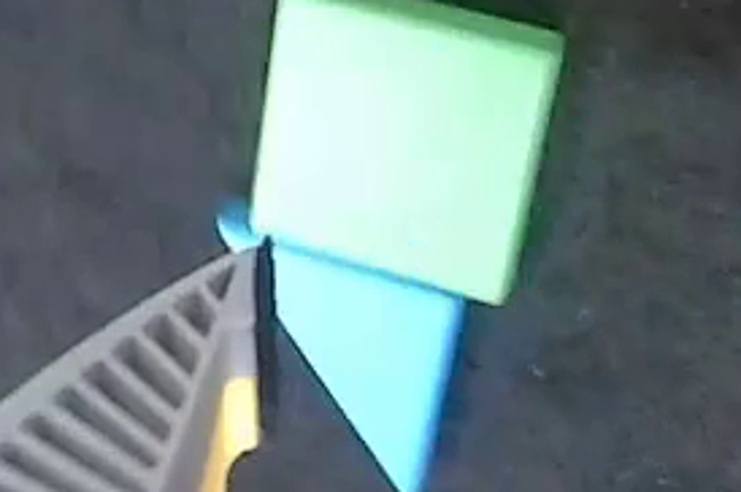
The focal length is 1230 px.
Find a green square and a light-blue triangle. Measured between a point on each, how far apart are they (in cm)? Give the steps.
Green square: at (404, 104), depth: about 15.4 cm
Light-blue triangle: at (374, 333), depth: about 16.7 cm
Difference in the image plane: about 3.1 cm
Depth difference = 16.7 - 15.4 = 1.3 cm
Distance = sqrt(difference in the image plane^2 + depth difference^2) = sqrt(3.1^2 + 1.3^2) = 3.4 cm
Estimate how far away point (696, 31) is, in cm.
14.9
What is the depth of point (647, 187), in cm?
15.7
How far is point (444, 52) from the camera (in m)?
0.150
